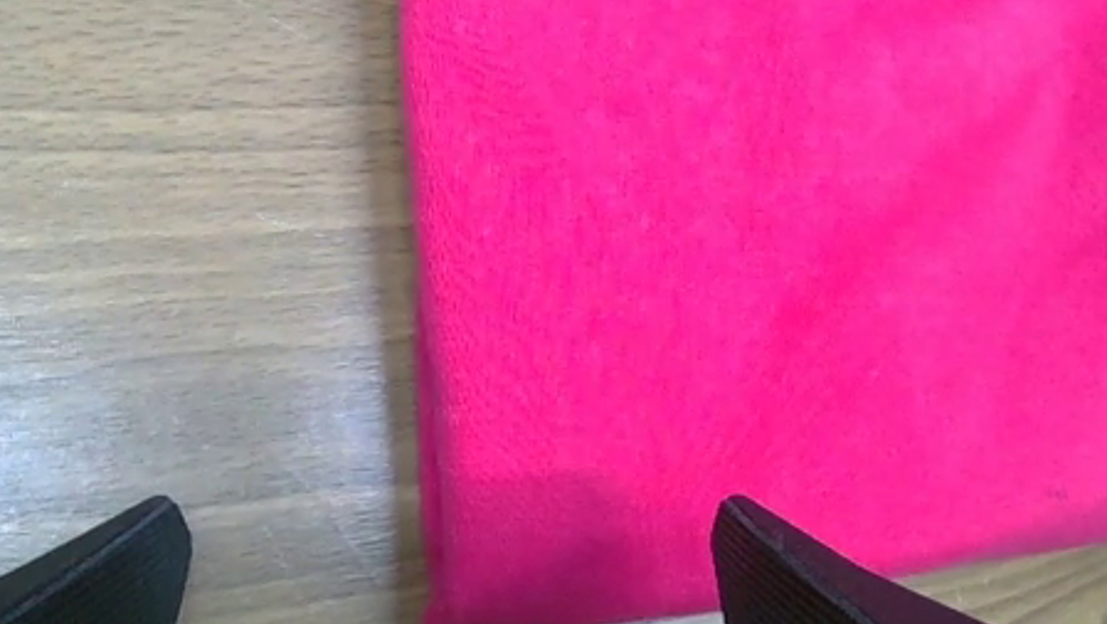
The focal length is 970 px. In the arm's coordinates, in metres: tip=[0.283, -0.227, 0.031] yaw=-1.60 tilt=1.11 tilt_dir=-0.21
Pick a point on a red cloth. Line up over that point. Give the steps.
Red cloth: at (841, 119)
Where the gripper would land: (410, 531)
Gap right in the image ≈ 0.091 m
Gap up in the image ≈ 0.087 m
Image right, in the arm's axes = (cos(yaw), sin(yaw)) = (cos(-1.60), sin(-1.60)) = (-0.029, -1.000)
Image up, in the arm's axes = (-sin(yaw), cos(yaw)) = (1.000, -0.029)
Move = gap right × image right + gap up × image up = 0.091 × (-0.029, -1.000) + 0.087 × (1.000, -0.029) = (0.084, -0.094) m
Target = tip + move = (0.283, -0.227) + (0.084, -0.094) = (0.367, -0.321) m
Length of the move = √(0.084² + (-0.094)²) = 0.126 m
Already lined up (within 0.02 m)? 0.126 ≥ 0.02, so no
